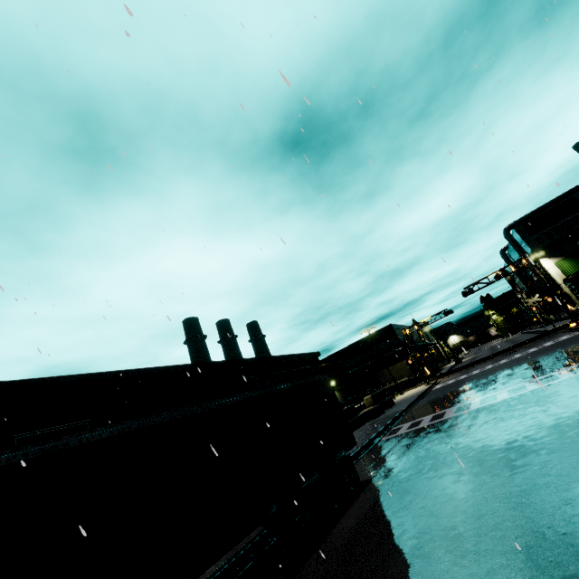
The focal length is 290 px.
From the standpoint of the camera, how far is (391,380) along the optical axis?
46.9 metres

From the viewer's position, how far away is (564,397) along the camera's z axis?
10453 mm

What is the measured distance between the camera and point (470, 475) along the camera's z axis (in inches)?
295

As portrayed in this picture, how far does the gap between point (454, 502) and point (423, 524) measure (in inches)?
37.0

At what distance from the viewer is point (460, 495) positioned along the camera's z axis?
6734 mm

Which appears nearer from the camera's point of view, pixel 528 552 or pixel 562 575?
pixel 562 575

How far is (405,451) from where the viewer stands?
12.3m

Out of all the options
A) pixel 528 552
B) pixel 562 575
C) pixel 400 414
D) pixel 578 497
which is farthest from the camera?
pixel 400 414

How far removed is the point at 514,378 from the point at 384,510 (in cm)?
1568

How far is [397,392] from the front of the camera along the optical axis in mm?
47969

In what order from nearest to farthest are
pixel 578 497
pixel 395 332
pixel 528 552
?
pixel 528 552 < pixel 578 497 < pixel 395 332

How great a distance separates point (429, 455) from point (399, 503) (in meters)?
3.57

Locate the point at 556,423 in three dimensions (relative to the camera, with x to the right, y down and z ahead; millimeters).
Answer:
(7770, 3905, 8414)

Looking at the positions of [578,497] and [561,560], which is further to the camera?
[578,497]

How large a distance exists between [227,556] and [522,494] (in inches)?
307

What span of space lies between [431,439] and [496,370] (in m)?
17.9

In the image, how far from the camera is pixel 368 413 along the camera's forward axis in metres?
26.4

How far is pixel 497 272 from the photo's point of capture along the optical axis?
3581 centimetres

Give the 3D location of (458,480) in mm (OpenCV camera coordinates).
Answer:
(4376, 4962, 7508)

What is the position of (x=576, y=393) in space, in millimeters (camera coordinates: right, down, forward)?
(10263, 3701, 10344)

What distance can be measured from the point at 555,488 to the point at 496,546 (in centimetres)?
195

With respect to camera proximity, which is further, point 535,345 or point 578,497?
point 535,345

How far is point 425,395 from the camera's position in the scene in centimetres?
2958
